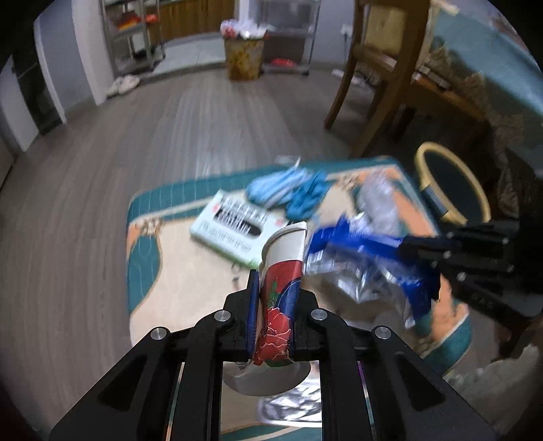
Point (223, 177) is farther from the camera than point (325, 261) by 10.2 cm.
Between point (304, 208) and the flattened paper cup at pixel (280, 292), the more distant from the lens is point (304, 208).
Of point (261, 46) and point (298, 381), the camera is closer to point (298, 381).
